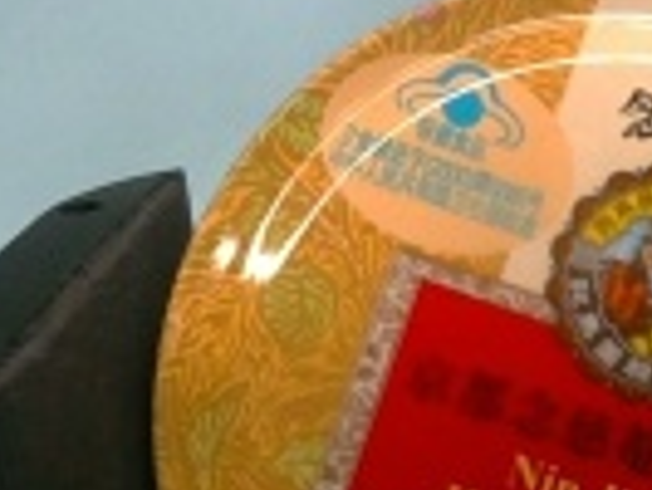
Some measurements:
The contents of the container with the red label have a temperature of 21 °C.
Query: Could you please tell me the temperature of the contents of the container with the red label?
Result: The contents are at 21 °C.
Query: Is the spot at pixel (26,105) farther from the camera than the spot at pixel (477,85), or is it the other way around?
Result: the spot at pixel (26,105)
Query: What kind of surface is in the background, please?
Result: The background is a plain, pale blue-grey surface.
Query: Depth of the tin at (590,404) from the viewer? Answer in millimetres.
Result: 73 millimetres
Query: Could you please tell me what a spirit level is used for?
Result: A spirit level is used to check whether a surface is perfectly horizontal or vertical.
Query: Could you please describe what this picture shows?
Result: A close-up shows part of a shiny, rounded gold container with a leafy pattern, a red label and Chinese characters, next to a dark gripper finger on a pale surface.
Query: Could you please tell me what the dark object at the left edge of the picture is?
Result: It appears to be a dark finger of the gripper.
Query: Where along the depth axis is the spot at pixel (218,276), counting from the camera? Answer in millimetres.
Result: 78 millimetres
